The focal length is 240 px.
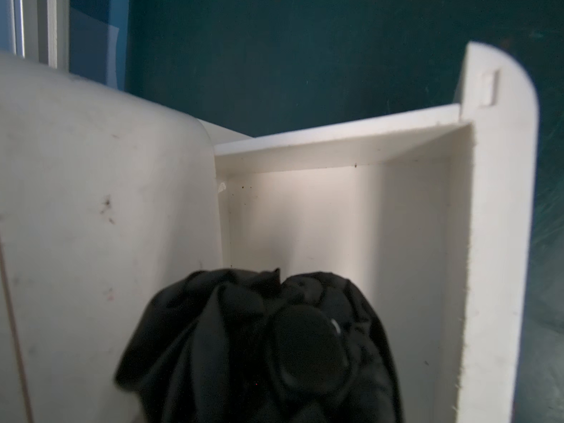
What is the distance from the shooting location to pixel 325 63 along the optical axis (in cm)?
16.9

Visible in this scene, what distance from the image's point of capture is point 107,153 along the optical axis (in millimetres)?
85

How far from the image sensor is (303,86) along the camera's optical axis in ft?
0.58

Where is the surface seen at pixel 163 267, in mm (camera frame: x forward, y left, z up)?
(97, 48, -22)

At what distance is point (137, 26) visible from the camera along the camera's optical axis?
266mm

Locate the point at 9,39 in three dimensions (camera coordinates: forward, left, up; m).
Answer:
(0.190, 0.199, 0.117)

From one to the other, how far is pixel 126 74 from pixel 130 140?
0.26m

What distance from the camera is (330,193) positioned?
163mm

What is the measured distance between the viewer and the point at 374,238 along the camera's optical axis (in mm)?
150

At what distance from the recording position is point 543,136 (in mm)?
116

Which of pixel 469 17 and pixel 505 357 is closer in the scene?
pixel 505 357

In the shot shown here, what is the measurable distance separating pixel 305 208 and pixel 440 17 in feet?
0.41

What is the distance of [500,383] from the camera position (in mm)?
73

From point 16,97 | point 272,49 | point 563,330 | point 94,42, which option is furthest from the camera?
point 94,42

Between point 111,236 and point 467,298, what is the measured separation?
120 mm

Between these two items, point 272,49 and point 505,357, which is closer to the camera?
point 505,357

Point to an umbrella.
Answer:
(264, 349)

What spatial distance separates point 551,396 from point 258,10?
0.958 ft
